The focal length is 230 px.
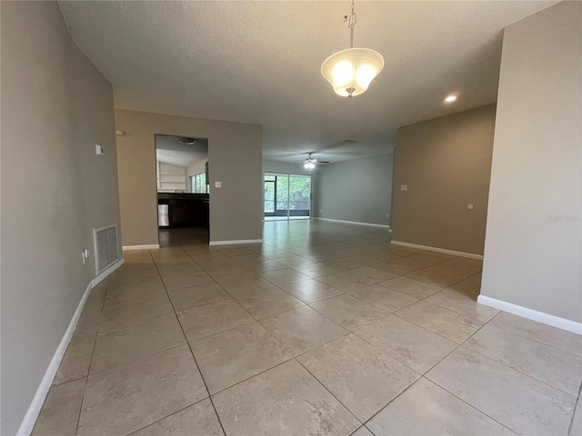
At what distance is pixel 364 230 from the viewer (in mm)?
7348

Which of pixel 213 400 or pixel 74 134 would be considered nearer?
pixel 213 400

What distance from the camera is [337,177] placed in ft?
31.0

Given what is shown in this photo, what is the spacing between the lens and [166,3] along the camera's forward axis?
179cm

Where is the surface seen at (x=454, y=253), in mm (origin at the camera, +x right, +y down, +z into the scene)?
(3006, 661, 4234)

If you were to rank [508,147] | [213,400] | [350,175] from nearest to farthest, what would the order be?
1. [213,400]
2. [508,147]
3. [350,175]

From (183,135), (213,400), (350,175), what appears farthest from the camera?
(350,175)

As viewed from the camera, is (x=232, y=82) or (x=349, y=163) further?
(x=349, y=163)

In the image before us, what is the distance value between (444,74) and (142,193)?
492 cm

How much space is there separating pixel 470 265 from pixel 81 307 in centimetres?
490

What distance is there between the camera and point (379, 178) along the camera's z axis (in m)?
7.95

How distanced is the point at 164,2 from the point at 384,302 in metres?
3.17

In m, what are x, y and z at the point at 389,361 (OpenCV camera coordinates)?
(0.62, 0.89, 1.43)

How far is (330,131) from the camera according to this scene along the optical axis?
5328 mm

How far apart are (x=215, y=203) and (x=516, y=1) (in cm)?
459

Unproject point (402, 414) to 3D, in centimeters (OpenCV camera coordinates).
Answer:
(52, 92, 107)

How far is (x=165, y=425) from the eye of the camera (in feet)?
3.29

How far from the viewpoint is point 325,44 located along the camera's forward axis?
2.23 m

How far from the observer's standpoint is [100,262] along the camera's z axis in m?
2.77

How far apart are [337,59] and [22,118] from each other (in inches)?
73.7

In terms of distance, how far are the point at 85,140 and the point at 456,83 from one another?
14.7 ft

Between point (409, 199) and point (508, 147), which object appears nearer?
point (508, 147)

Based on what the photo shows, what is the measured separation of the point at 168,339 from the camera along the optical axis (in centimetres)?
163
